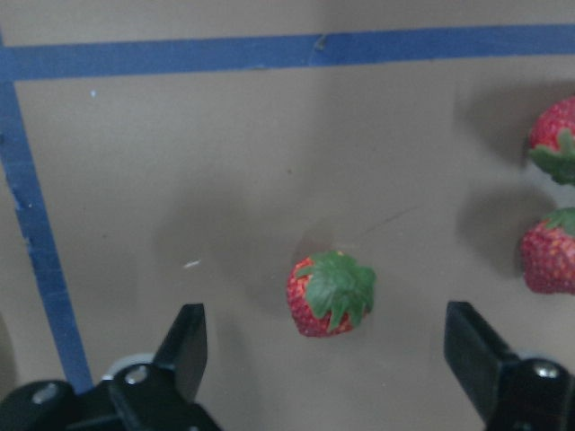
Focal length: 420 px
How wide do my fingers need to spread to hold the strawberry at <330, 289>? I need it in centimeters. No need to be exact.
The strawberry at <330, 289> measures 3 cm across.
